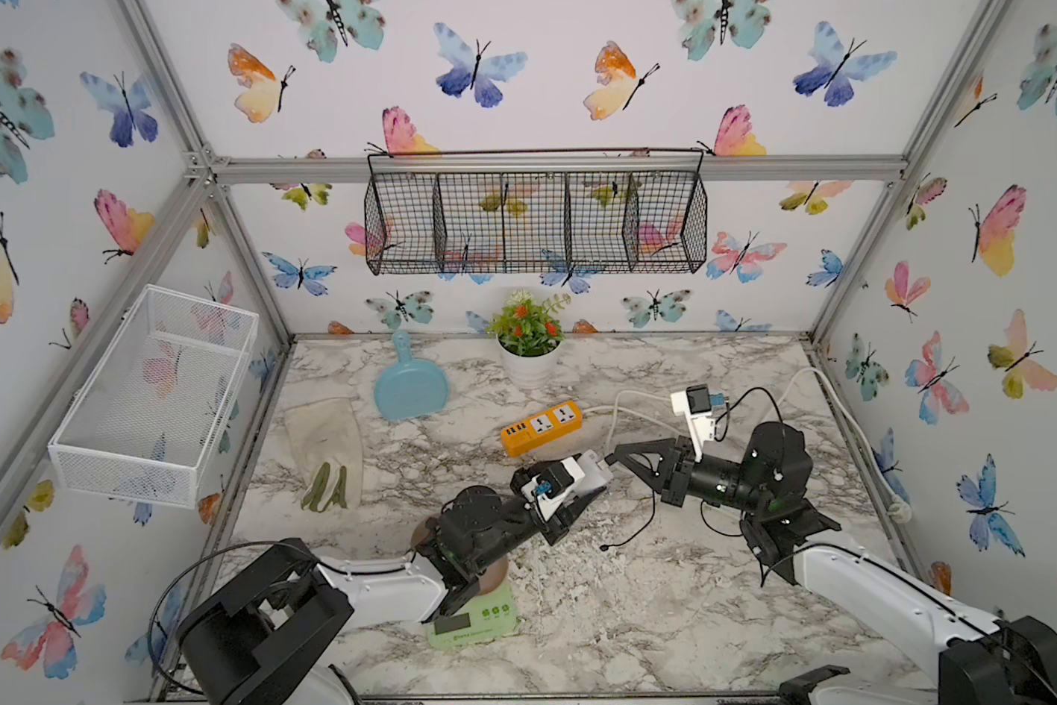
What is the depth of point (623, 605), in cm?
86.9
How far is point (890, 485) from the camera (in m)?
1.031
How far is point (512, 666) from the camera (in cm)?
81.6
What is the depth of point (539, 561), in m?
0.913
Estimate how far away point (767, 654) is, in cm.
82.6
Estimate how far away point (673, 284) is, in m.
1.174
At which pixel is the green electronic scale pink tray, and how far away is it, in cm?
(491, 615), 83.9 cm
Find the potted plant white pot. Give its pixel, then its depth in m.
(527, 372), 1.103 m
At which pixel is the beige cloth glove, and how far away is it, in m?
(321, 432), 1.064 m
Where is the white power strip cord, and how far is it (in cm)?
(904, 513), 97.6 cm
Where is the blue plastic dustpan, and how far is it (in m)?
(408, 388), 1.136 m
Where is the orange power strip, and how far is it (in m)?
(565, 418), 1.059 m
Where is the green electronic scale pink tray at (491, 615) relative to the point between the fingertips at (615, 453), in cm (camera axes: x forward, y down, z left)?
8.8, 25.2, 17.1
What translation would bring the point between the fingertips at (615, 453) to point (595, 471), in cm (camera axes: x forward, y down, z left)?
0.0, 2.5, 2.6
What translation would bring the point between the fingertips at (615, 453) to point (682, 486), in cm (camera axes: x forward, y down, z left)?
-7.0, 3.3, -7.1
